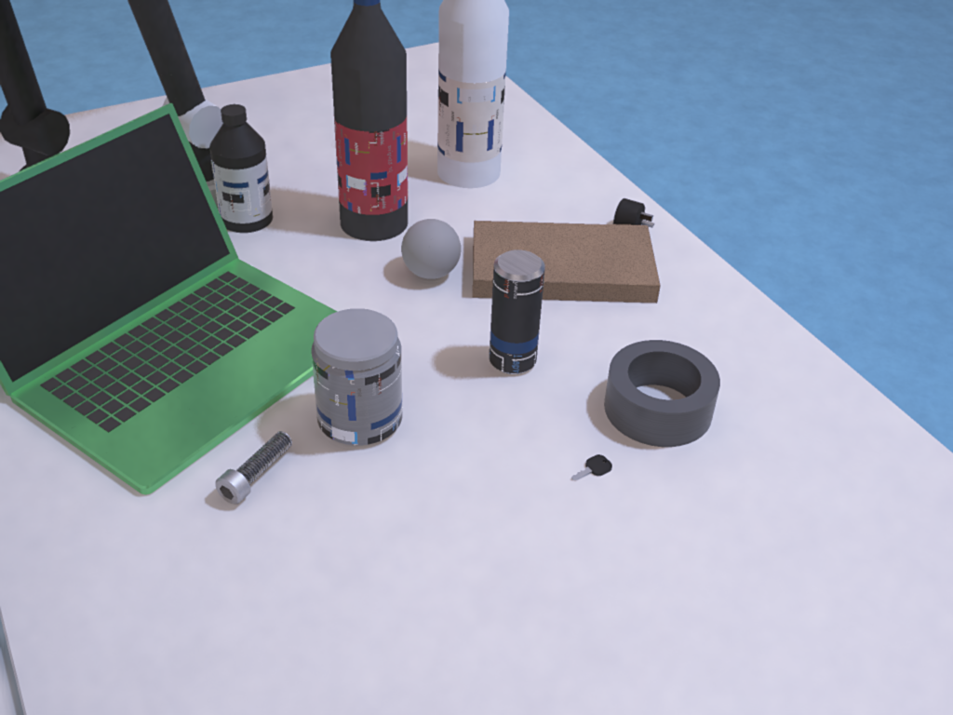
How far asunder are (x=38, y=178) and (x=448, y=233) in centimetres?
45.0

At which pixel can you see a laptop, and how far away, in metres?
(139,305), 1.224 metres

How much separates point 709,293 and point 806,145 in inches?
76.55

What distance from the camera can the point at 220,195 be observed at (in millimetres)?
1355

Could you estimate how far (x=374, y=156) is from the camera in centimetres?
129.7

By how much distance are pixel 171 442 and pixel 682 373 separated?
533mm

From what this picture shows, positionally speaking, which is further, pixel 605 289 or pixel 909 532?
pixel 605 289

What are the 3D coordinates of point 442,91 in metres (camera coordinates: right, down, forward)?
(-0.044, -0.345, 1.410)

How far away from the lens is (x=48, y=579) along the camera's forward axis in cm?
96.0

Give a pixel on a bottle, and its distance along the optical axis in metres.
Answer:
[241, 173], 1.325 metres

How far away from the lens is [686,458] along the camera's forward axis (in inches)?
43.31

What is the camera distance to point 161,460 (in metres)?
1.058

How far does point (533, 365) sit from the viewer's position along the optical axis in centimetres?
119.2

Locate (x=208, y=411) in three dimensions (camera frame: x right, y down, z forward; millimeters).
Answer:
(-275, 56, 1112)

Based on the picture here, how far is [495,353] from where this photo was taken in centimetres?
117.7

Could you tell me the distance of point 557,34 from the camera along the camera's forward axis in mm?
3584

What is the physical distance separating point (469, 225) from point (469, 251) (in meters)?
0.059

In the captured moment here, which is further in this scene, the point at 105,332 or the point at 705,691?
the point at 105,332

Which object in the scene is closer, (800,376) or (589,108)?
(800,376)
